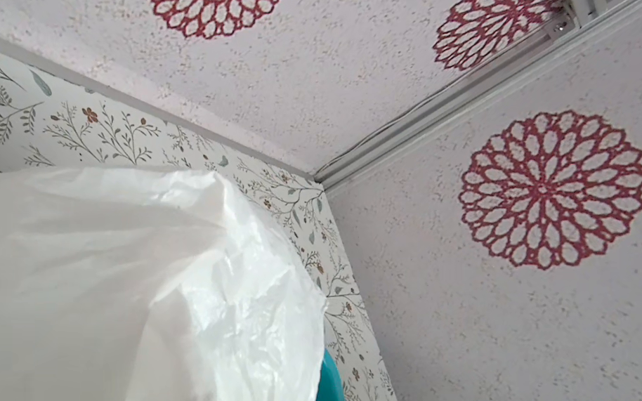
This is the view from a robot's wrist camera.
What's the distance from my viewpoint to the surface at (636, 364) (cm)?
72.4 cm
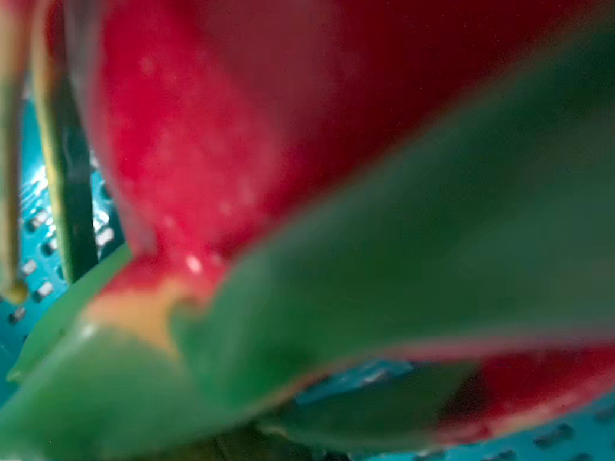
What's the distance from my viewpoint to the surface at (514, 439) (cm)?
12.7 cm
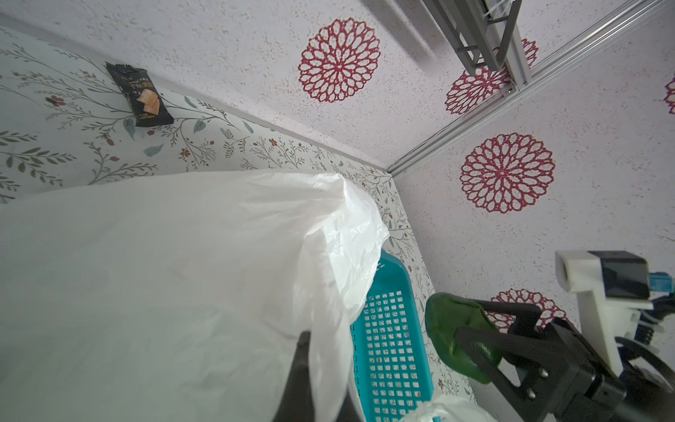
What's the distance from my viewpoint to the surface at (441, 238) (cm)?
77.9 cm
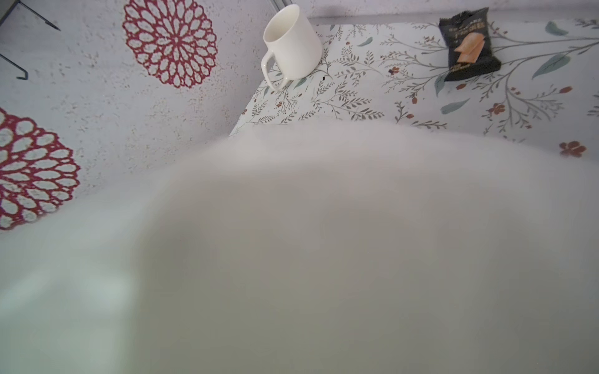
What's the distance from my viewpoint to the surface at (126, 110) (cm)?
42.1 cm
